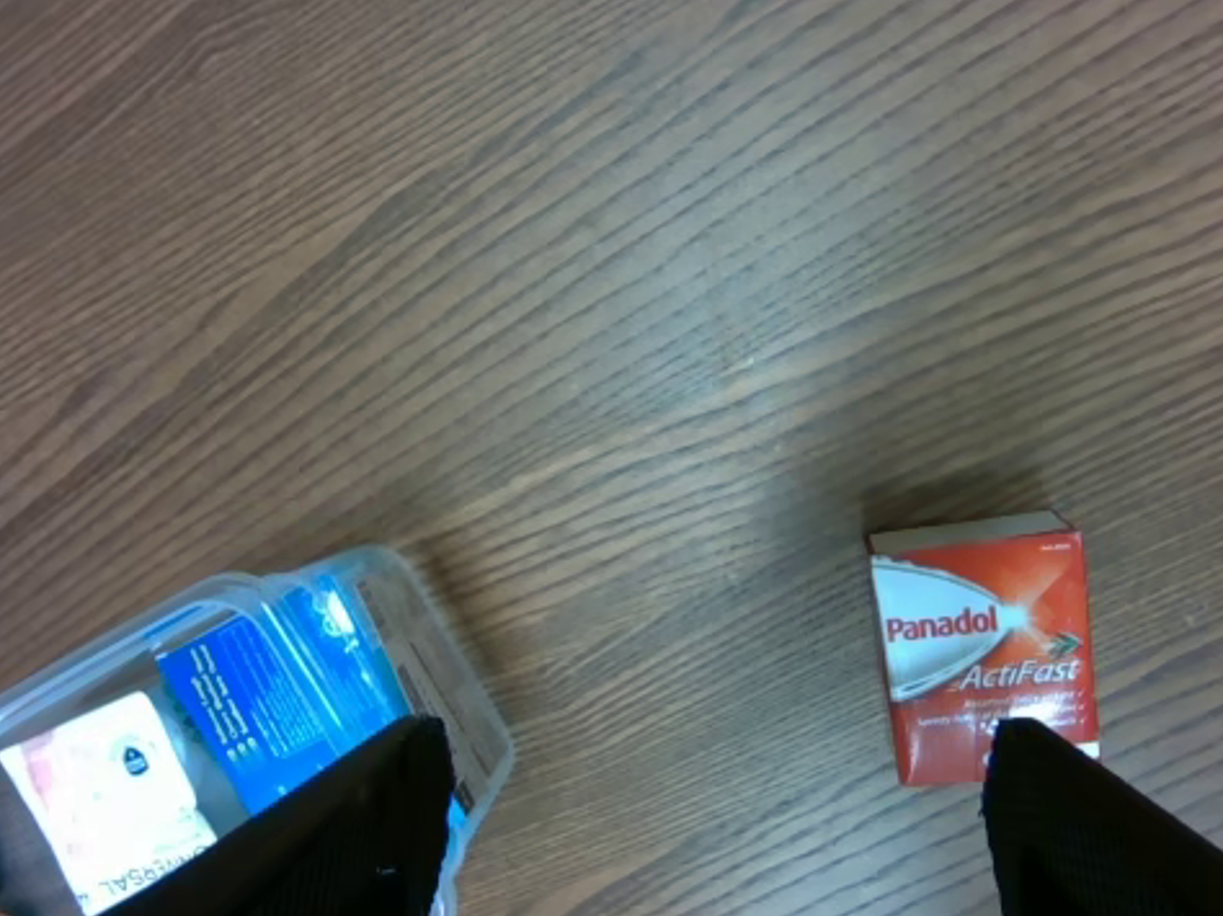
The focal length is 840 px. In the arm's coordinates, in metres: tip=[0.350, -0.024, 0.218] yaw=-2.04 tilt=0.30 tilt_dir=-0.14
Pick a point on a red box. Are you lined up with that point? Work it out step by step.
Red box: pixel (979, 581)
Where the gripper would land: (767, 463)
Offset right in the picture ≈ 0.074 m
Offset up in the picture ≈ -0.034 m
Picture right, in the arm's axes = (cos(yaw), sin(yaw)) = (cos(-2.04), sin(-2.04)) = (-0.452, -0.892)
Picture up, in the arm's axes = (-sin(yaw), cos(yaw)) = (0.892, -0.452)
Move = offset right × picture right + offset up × picture up = 0.074 × (-0.452, -0.892) + (-0.034) × (0.892, -0.452) = (-0.064, -0.051) m
Target = tip + move = (0.350, -0.024) + (-0.064, -0.051) = (0.286, -0.075) m
Distance to move = √((-0.064)² + (-0.051)²) = 0.082 m
Lined up (within 0.02 m)? 0.082 ≥ 0.02, so no
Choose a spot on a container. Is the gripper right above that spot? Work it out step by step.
Container: pixel (238, 685)
Where the gripper would land: (767, 463)
Offset right in the picture ≈ -0.198 m
Offset up in the picture ≈ -0.085 m
Picture right, in the arm's axes = (cos(yaw), sin(yaw)) = (cos(-2.04), sin(-2.04)) = (-0.452, -0.892)
Picture up, in the arm's axes = (-sin(yaw), cos(yaw)) = (0.892, -0.452)
Move = offset right × picture right + offset up × picture up = -0.198 × (-0.452, -0.892) + (-0.085) × (0.892, -0.452) = (0.014, 0.215) m
Target = tip + move = (0.350, -0.024) + (0.014, 0.215) = (0.364, 0.191) m
Distance to move = √(0.014² + 0.215²) = 0.215 m
Lined up (within 0.02 m)? 0.215 ≥ 0.02, so no
